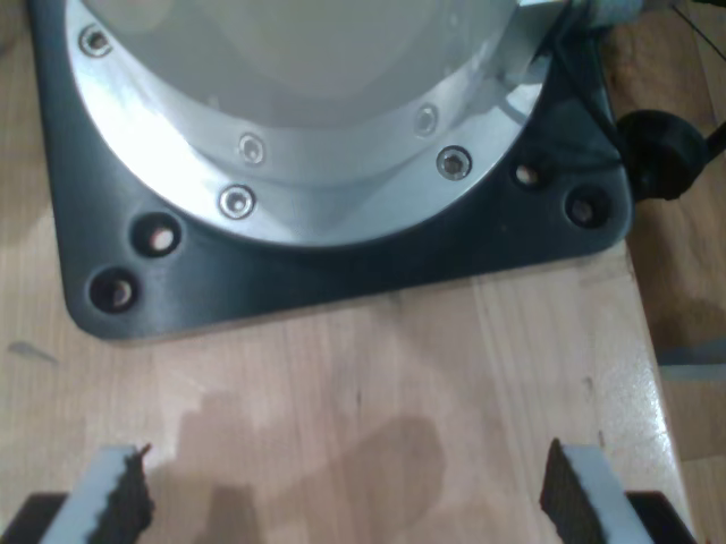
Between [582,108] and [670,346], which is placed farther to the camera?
[670,346]

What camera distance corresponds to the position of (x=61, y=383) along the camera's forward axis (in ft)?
0.576

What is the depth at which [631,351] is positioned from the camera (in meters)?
0.181

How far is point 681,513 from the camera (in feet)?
0.574

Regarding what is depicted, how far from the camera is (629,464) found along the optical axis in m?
0.177

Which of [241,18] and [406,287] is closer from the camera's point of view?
[241,18]

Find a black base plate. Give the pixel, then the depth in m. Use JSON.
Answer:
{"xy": [342, 273], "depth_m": 0.164}

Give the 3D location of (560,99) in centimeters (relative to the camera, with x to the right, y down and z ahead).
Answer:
(4.8, -4.4, 17.1)

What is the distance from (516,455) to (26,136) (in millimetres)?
152

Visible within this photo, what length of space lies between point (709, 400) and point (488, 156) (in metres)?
0.848

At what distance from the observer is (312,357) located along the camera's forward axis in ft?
0.584

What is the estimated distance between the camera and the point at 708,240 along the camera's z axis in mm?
923

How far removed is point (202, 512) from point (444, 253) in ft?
0.291

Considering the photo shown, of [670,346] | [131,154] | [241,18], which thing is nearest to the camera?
[241,18]

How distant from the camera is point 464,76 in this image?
0.102 m

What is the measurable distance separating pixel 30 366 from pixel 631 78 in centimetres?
96.9

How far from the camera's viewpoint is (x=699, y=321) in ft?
2.991

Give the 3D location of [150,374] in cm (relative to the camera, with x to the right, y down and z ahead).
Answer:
(-5.4, 2.5, 17.6)
